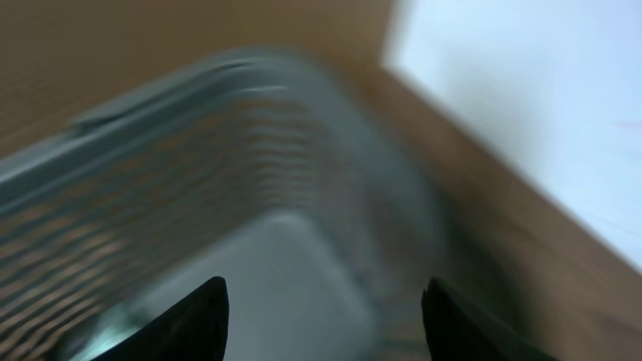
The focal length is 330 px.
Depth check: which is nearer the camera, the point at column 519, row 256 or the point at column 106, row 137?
point at column 106, row 137
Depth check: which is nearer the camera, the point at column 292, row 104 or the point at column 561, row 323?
point at column 292, row 104
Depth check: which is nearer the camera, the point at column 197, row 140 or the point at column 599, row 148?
point at column 197, row 140
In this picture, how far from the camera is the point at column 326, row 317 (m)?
0.399
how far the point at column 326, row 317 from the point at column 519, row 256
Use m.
0.293
